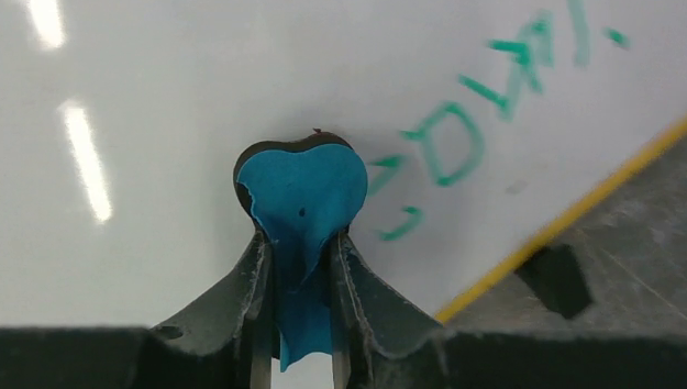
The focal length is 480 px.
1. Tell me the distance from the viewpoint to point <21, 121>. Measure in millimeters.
126
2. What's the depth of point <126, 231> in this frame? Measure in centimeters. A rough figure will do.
14
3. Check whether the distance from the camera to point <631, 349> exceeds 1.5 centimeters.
yes
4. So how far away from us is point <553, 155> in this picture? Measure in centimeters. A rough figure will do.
18
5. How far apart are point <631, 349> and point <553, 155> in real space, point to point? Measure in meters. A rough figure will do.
0.16
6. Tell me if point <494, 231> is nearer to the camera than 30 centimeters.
yes
